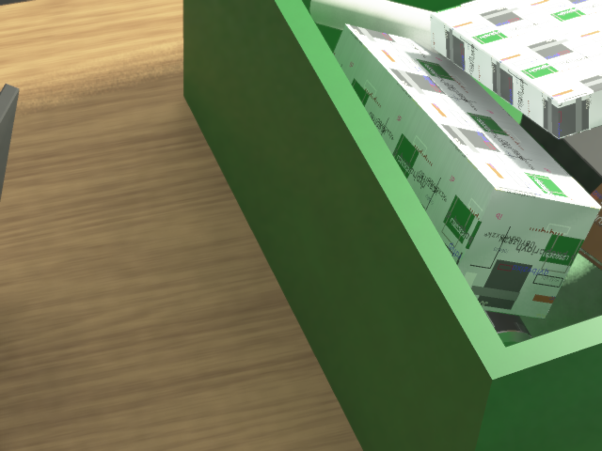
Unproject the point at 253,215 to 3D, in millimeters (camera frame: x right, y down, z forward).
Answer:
(-30, -6, 1089)

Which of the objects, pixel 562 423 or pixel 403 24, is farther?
pixel 403 24

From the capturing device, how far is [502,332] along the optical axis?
3.187 ft

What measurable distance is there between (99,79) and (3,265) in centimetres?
16.8

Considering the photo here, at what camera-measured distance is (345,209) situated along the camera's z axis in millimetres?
908

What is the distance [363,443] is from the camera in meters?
1.002

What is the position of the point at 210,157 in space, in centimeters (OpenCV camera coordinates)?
(-6.0, -4.5, 114.0)

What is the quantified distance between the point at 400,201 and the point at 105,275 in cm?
29.4

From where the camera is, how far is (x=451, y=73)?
3.293 ft

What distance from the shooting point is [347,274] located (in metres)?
0.938

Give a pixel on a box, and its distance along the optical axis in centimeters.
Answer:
(471, 171), 88.0 centimeters

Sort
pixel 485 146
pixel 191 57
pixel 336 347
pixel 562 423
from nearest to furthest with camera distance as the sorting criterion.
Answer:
pixel 562 423 < pixel 485 146 < pixel 336 347 < pixel 191 57

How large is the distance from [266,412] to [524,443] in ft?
0.721

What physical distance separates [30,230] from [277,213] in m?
0.168

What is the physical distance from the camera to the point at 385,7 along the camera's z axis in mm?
1051

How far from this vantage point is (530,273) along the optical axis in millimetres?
900

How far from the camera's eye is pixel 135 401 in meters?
1.020

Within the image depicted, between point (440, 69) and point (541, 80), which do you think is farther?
point (440, 69)
